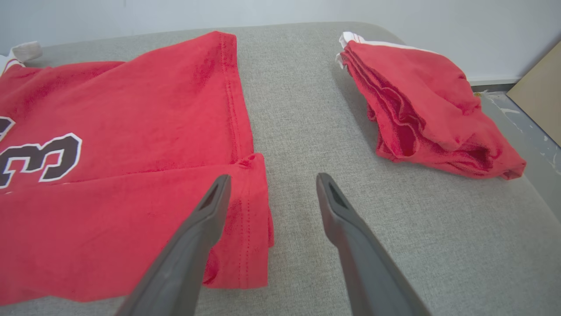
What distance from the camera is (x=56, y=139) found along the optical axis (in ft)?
0.591

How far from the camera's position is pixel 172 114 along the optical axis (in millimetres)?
205

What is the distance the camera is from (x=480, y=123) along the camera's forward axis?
196 millimetres

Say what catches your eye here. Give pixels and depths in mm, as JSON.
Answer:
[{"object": "folded garment", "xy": [420, 109], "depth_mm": 160}, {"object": "folded hem", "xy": [250, 197], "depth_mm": 151}]

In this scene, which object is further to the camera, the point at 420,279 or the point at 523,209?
the point at 523,209

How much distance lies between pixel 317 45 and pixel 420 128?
0.718 feet

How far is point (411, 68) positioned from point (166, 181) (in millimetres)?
256

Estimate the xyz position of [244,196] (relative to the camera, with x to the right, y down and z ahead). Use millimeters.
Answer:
(-25, 15, 151)

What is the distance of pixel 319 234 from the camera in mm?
168

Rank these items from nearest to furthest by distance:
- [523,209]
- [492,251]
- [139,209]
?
[139,209] → [492,251] → [523,209]

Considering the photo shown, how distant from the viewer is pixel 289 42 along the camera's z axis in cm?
31.2

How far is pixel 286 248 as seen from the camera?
0.162 m

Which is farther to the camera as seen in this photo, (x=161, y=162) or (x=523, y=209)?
(x=523, y=209)

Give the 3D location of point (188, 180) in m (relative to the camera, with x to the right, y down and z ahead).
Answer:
(-0.069, 0.004, 0.161)

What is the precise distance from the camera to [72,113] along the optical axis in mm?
192

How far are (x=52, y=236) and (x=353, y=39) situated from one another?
0.309 m

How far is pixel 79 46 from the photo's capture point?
0.947 feet

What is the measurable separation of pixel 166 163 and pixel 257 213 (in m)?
0.091
